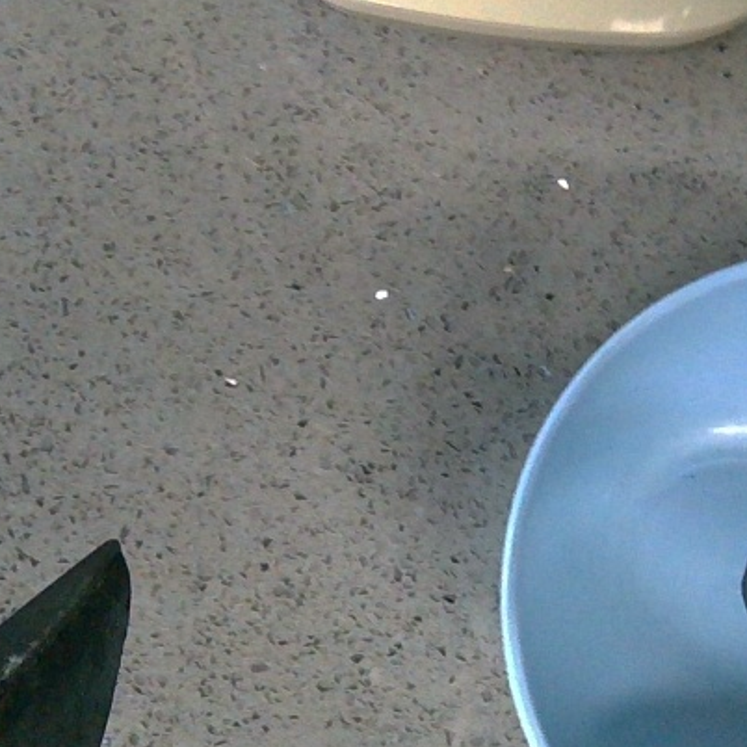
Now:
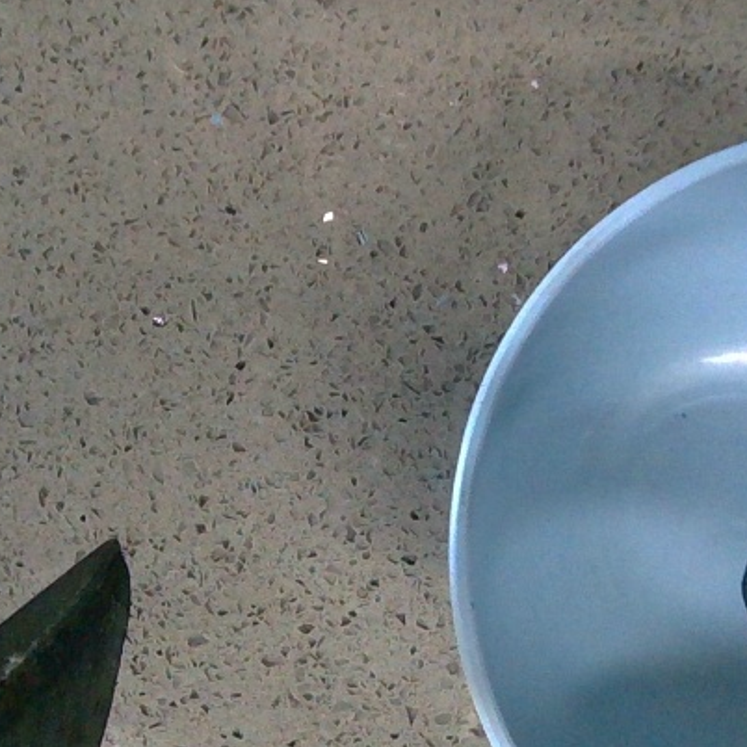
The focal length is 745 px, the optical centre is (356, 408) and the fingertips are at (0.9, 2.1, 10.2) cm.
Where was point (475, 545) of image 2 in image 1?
[522, 578]
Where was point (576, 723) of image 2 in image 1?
[601, 740]
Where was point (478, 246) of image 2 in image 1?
[513, 323]
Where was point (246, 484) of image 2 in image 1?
[306, 528]
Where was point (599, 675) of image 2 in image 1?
[620, 700]
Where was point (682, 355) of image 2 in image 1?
[692, 425]
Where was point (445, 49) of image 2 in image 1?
[485, 151]
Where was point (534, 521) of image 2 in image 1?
[563, 565]
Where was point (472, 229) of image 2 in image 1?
[508, 308]
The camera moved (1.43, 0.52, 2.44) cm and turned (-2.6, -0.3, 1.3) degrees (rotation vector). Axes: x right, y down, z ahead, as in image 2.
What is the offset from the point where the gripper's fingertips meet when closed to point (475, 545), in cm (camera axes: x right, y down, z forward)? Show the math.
In image 1: (522, 578)
Lens distortion: small
Corrected for the turn = (522, 578) rotated by (2.6, 0.3, -1.3) degrees = (528, 539)
Shift in x = 528 - 475 = 53 px
Pixels from centre = 528 - 356 = 172 px
Depth = (focal length * move right - pixels from centre * move ahead) / shift = (745 * 1.43 - 172 * 2.44) / 53 = (1065.35 - 419.68) / 53 = 645.67 / 53 = 12.2 cm
Right of the camera = (x - centre x) * depth / focal length = (475 - 356) * 12.2 / 745 = 1.9 cm
Down from the camera = (y - centre y) * depth / focal length = (545 - 408) * 12.2 / 745 = 2.2 cm
From the fingertips = (right, down, depth) - fingertips = (1.9, 2.2, 12.2) - (0.9, 2.1, 10.2) = (1.0, 0.1, 2.0) cm
If I closed now, would that point be between the fingertips? no
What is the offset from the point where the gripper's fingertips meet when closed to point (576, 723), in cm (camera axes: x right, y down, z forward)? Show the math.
In image 1: (601, 740)
Lens distortion: small
Corrected for the turn = (601, 740) rotated by (2.6, 0.3, -1.3) degrees = (608, 695)
Shift in x = 608 - 576 = 32 px
Pixels from centre = 608 - 356 = 252 px
Depth = (focal length * move right - pixels from centre * move ahead) / shift = (745 * 1.43 - 252 * 2.44) / 32 = (1065.35 - 614.88) / 32 = 450.47 / 32 = 14.1 cm
Right of the camera = (x - centre x) * depth / focal length = (576 - 356) * 14.1 / 745 = 4.2 cm
Down from the camera = (y - centre y) * depth / focal length = (723 - 408) * 14.1 / 745 = 6.0 cm
From the fingertips = (right, down, depth) - fingertips = (4.2, 6.0, 14.1) - (0.9, 2.1, 10.2) = (3.3, 3.9, 3.9) cm
If I closed now, would that point be between the fingertips? no
